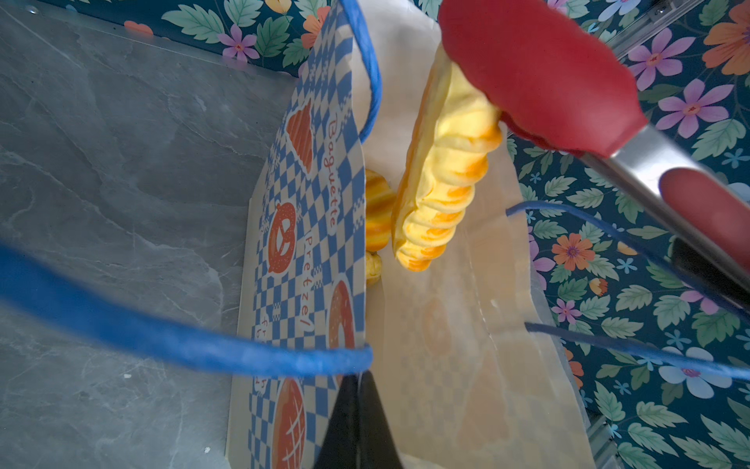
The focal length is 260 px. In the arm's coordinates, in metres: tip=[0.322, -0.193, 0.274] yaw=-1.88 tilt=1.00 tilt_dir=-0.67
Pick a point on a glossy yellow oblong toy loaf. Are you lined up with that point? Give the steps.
Glossy yellow oblong toy loaf: at (457, 134)
Spot straight below the gripper: (248, 375)
Error right in the picture ≈ 0.042 m
Error up in the picture ≈ 0.109 m
Picture right, in the arm's axes = (cos(yaw), sin(yaw)) = (cos(-1.88), sin(-1.88)) = (-0.304, -0.953)
Picture up, in the arm's axes = (-sin(yaw), cos(yaw)) = (0.953, -0.304)
Move = error right · picture right + error up · picture up = 0.042 · (-0.304, -0.953) + 0.109 · (0.953, -0.304) = (0.091, -0.073) m
New position = tip + move = (0.322, -0.193) + (0.091, -0.073) = (0.413, -0.266) m
Length of the move = √(0.091² + (-0.073)²) = 0.117 m
Lined up (within 0.02 m)? 0.117 ≥ 0.02, so no
